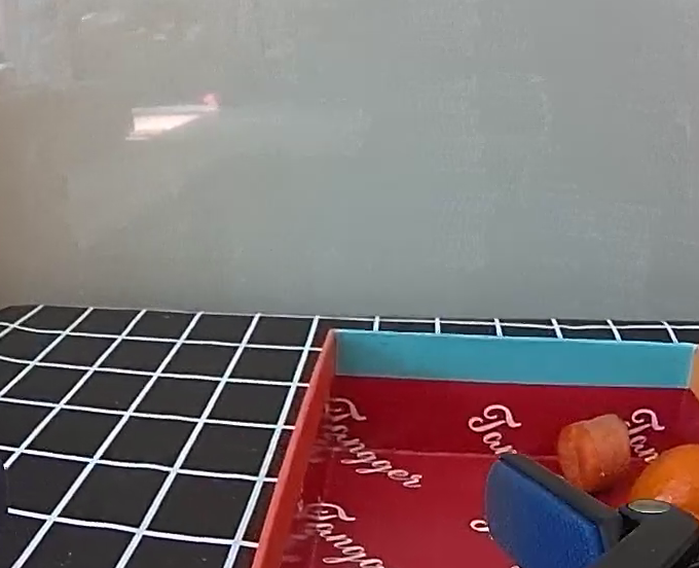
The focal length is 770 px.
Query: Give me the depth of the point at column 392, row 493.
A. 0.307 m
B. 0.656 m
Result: A. 0.307 m
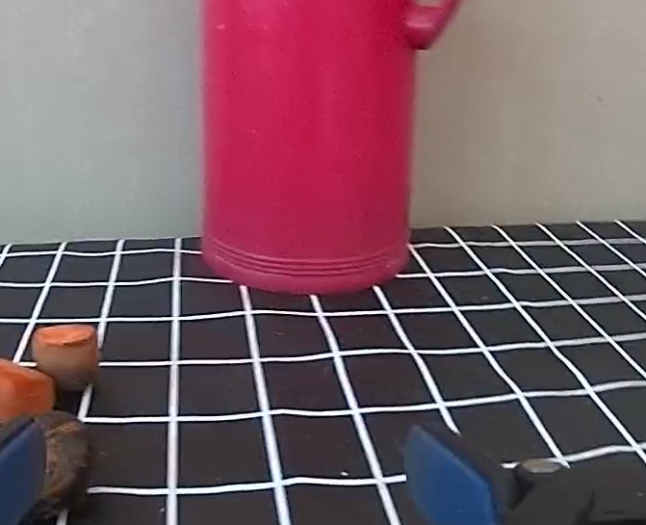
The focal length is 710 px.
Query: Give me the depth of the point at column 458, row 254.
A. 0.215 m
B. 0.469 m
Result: B. 0.469 m
